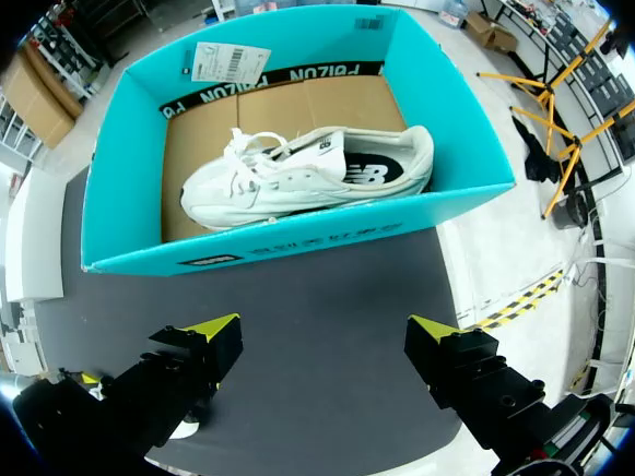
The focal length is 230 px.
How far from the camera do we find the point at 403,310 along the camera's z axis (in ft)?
0.90

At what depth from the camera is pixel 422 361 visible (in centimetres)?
8.1

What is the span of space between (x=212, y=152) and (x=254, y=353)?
0.29 metres

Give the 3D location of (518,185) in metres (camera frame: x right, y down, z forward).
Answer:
(1.361, -0.360, 1.098)

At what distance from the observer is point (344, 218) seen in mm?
147

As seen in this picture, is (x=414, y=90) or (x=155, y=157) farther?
(x=155, y=157)

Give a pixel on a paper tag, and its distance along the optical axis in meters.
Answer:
(231, 60), 0.244 meters

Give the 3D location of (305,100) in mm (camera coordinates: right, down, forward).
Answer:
(-20, -216, 320)

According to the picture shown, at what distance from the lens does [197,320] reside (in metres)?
0.28

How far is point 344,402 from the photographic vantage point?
0.26m

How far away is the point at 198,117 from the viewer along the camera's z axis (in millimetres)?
316

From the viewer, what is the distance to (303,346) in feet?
0.88

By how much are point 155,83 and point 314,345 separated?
0.45 meters

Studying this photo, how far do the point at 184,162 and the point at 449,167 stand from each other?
1.220 feet

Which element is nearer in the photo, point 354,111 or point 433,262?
point 433,262

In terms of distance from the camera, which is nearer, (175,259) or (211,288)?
(175,259)

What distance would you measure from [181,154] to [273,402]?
1.291 ft

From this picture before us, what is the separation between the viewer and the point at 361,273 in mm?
283
